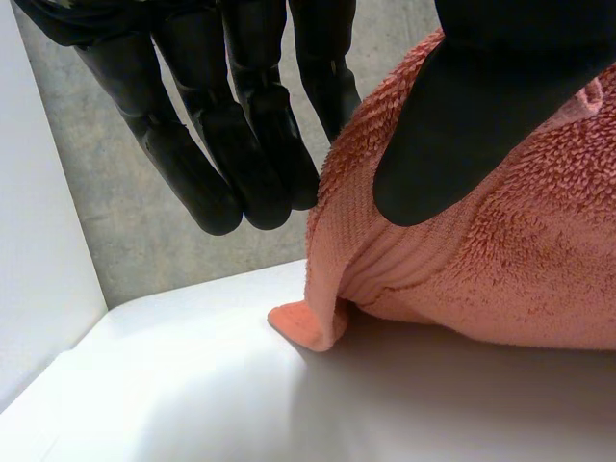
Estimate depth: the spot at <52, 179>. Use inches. 20.8
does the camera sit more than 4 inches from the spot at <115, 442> Yes
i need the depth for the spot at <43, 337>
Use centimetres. 42.2
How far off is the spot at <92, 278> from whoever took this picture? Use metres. 0.564
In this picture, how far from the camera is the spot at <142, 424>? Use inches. 10.6
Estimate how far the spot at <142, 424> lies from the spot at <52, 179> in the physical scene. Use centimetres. 41.4
